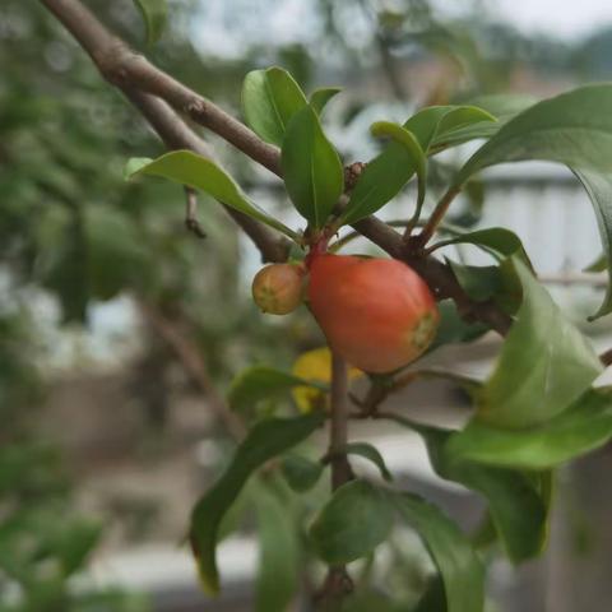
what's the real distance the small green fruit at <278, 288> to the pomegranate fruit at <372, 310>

about 1.9 centimeters

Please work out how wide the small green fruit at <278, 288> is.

about 1.0 centimeters

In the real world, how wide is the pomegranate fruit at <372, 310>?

about 2.4 centimeters

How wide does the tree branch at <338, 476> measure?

about 0.4 centimeters

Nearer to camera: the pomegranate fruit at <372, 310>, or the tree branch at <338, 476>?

the pomegranate fruit

